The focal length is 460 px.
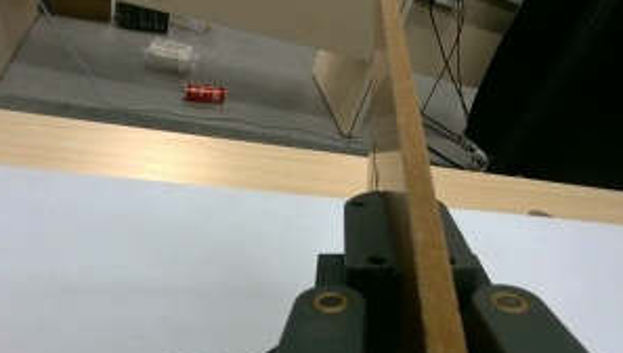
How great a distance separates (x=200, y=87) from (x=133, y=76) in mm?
244

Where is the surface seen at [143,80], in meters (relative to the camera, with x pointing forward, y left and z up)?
(1.733, 0.605, 0.345)

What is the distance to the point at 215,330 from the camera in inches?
8.86

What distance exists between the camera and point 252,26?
1.534 metres

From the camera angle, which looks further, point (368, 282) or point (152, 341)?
point (152, 341)

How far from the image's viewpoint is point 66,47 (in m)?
1.760

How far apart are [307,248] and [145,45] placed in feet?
6.270

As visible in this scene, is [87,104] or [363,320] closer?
[363,320]

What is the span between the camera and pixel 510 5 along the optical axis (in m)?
1.597

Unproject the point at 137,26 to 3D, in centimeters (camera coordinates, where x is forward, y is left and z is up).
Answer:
(207.1, 74.6, 64.7)

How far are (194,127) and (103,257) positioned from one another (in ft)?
4.580

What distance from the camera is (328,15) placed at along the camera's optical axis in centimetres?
155.7

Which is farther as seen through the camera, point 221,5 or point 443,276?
point 221,5

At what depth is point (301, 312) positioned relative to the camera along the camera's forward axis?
0.070m

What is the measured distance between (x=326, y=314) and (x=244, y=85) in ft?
6.465

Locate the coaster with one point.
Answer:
(412,171)

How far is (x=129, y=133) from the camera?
36.5cm

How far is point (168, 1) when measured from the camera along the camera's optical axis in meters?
1.435
